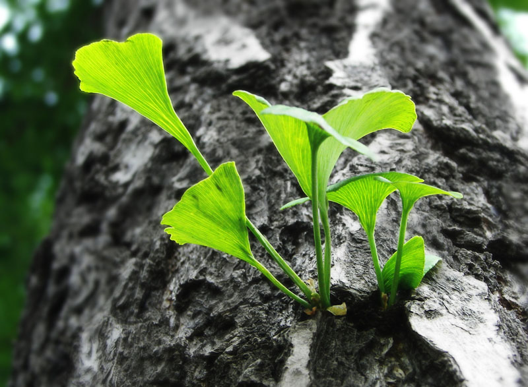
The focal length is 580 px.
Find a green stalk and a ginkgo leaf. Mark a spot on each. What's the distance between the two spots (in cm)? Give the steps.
Green stalk: pixel (318, 229), depth: about 16.3 cm
Ginkgo leaf: pixel (345, 126), depth: about 16.0 cm
Difference in the image plane: about 2.9 cm
Depth difference = 16.3 - 16.0 = 0.3 cm
Straight-line distance = sqrt(difference in the image plane^2 + depth difference^2) = sqrt(2.9^2 + 0.3^2) = 2.9 cm
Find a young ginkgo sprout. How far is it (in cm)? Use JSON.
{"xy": [297, 149], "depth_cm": 16.1}
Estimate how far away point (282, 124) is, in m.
0.157
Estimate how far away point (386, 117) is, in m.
0.163
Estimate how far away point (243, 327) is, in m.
0.189
